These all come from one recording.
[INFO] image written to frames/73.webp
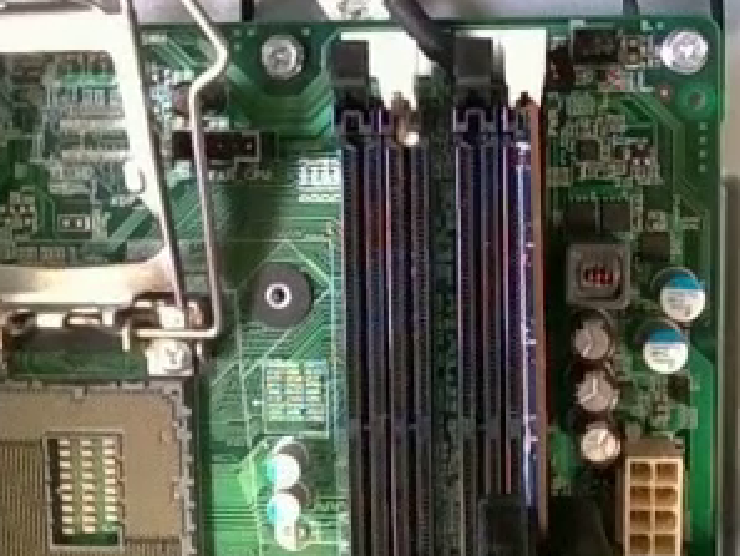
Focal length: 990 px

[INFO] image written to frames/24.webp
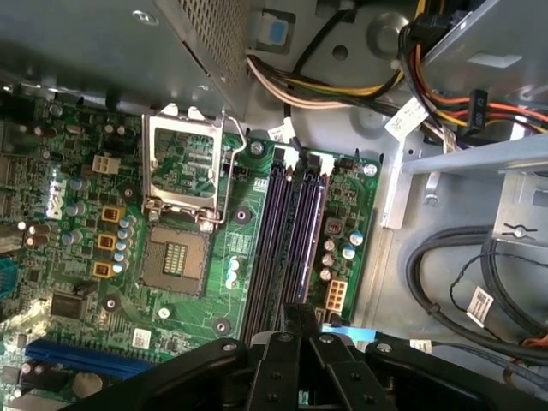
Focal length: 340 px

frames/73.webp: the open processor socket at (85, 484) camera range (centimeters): 19.5
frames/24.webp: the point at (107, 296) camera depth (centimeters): 22.4
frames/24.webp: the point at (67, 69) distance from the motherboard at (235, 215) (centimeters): 11.8
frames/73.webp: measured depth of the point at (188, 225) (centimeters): 18.3
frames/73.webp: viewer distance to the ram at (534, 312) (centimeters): 16.9
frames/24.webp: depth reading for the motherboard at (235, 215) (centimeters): 21.8
